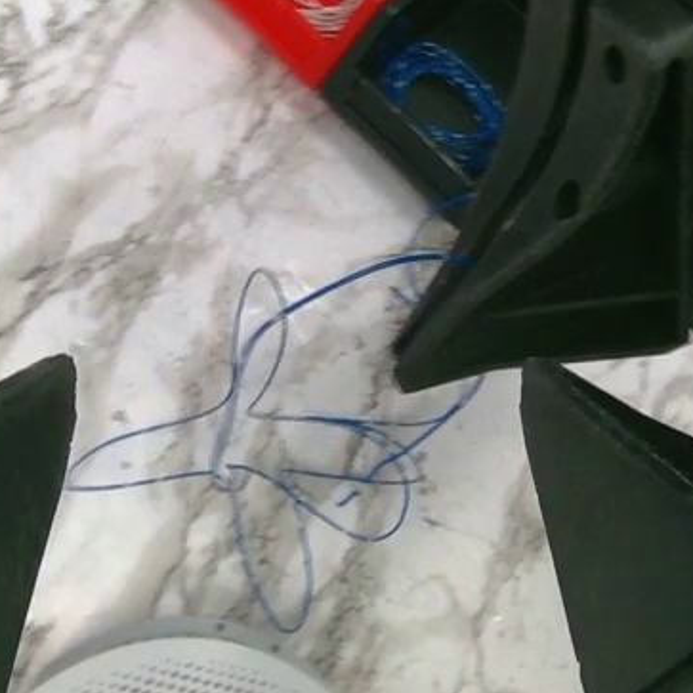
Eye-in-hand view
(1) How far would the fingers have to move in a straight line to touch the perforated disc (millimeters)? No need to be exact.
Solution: ~224 mm
